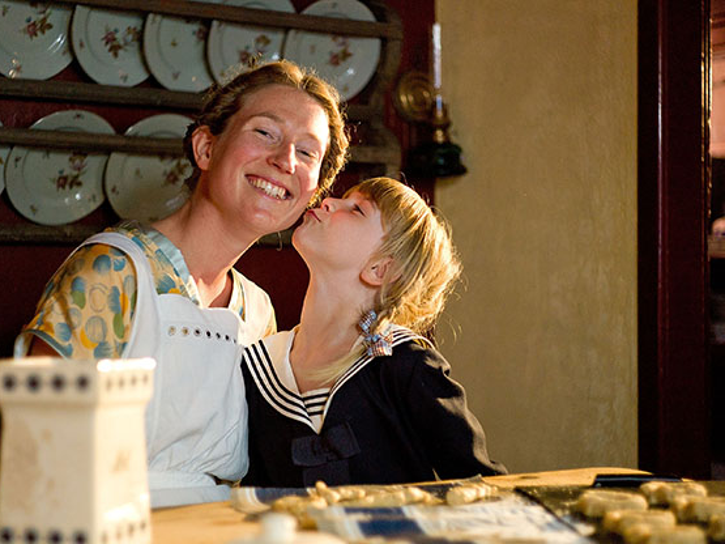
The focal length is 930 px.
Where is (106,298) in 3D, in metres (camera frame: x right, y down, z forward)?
(-0.48, 0.05, 1.73)

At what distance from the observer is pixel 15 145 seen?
8.13ft

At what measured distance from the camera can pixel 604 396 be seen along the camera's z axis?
130 inches

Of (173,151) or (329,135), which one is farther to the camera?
(173,151)

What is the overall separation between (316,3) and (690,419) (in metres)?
1.91

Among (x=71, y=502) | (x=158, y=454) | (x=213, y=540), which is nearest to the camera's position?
(x=71, y=502)

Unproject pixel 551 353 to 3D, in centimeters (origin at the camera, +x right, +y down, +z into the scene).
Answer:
(66, 29, 326)

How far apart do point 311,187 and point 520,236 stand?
1326 millimetres

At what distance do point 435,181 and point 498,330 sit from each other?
1.82 ft

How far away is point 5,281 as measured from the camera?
2.56m

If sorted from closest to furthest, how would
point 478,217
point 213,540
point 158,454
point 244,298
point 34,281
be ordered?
1. point 213,540
2. point 158,454
3. point 244,298
4. point 34,281
5. point 478,217

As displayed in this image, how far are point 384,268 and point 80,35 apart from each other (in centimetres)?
118

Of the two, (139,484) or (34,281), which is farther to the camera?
(34,281)

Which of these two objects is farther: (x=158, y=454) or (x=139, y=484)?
(x=158, y=454)

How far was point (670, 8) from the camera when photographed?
3217mm

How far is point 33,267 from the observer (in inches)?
102

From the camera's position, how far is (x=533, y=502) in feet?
4.17

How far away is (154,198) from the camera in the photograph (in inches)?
106

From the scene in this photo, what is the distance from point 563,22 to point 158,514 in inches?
100

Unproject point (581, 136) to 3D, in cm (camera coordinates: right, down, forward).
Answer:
(78, -48, 329)

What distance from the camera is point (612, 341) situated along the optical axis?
3312 mm

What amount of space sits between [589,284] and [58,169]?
183 cm

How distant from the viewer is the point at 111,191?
103 inches
